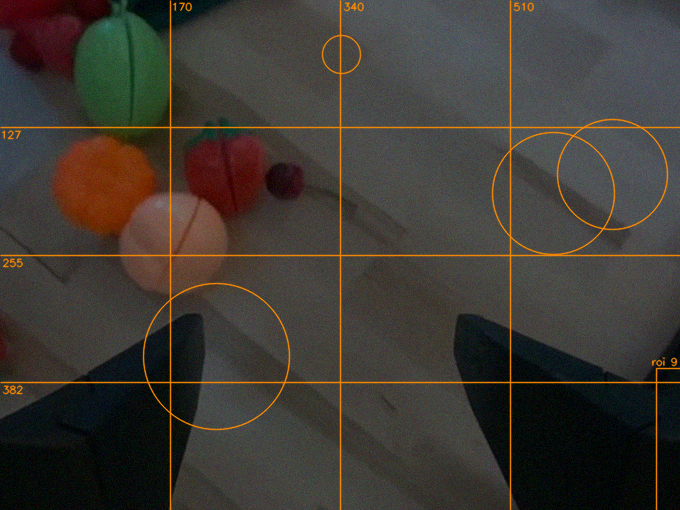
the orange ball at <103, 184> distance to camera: 22.5 cm
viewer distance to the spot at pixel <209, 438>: 24.2 cm
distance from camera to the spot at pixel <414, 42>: 28.1 cm
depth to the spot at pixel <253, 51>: 27.6 cm
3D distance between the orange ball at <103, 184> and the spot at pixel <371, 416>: 18.4 cm
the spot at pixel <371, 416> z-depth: 24.9 cm
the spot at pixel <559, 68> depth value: 28.3 cm
